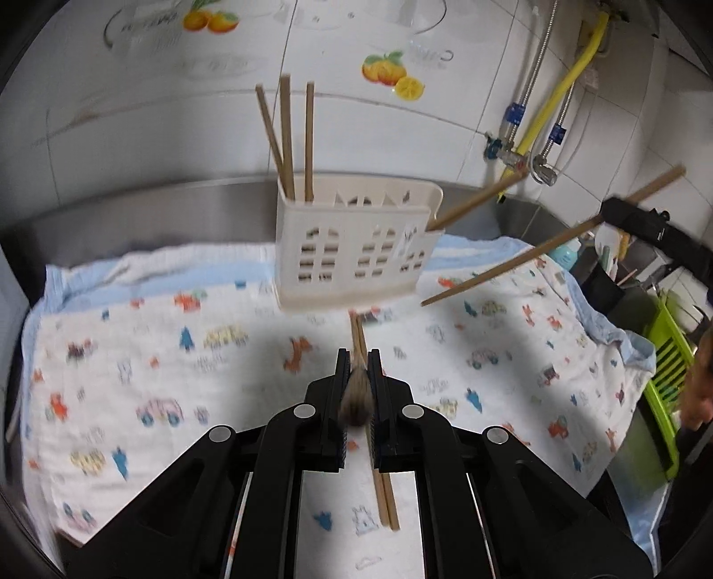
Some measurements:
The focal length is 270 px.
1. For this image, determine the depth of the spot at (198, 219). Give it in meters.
0.301
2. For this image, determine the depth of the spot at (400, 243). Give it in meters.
0.295
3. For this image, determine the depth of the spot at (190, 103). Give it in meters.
0.218
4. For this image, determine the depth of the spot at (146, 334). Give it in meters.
0.238
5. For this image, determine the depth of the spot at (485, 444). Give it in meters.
0.062
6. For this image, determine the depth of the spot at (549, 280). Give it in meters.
0.504
